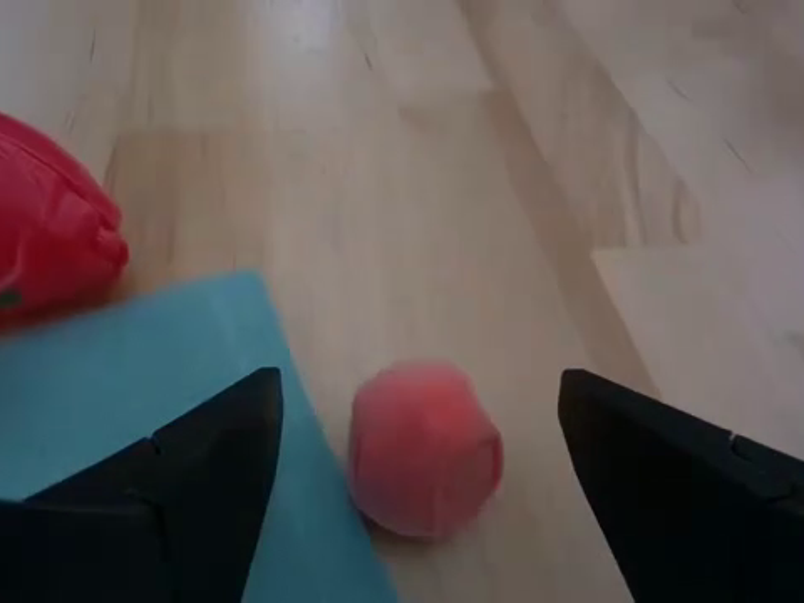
The real-world width of the small pinkish ball is close to 3cm.
